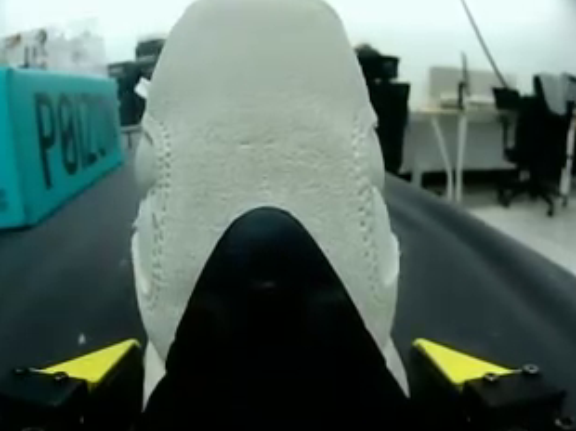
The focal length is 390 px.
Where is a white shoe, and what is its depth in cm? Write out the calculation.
Pixel: (259, 116)
Edges: (144, 199), (381, 186)
Size in the image = √((381 − 144)² + (199 − 186)²) = 237 px
Physical size ≈ 6.0 cm
Distance from the camera = focal length × physical size ÷ size in the image = 390 × 6.0 ÷ 237 = 9.9 cm
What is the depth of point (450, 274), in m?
0.206
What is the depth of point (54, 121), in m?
0.393
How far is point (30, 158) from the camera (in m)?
0.334
